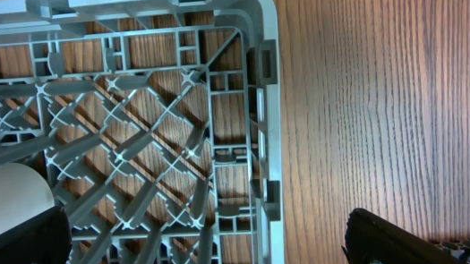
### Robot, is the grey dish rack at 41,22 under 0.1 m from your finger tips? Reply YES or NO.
NO.

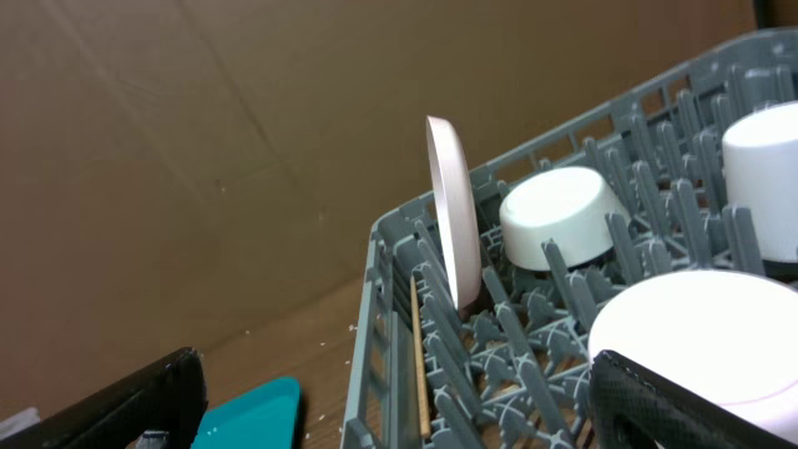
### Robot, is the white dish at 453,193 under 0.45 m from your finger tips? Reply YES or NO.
YES.

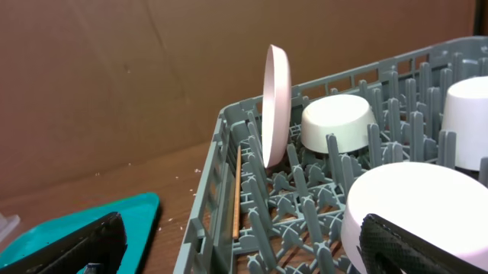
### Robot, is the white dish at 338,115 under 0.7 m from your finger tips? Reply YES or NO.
YES.

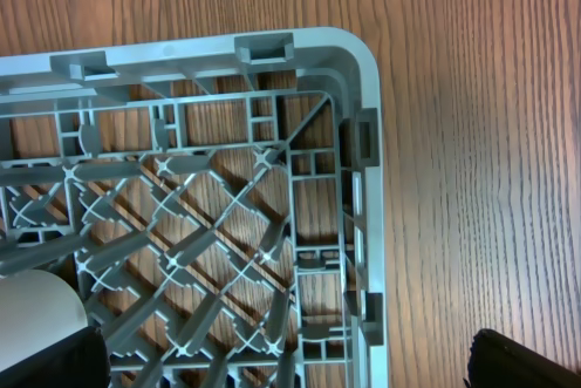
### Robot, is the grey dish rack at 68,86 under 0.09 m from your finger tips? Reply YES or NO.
NO.

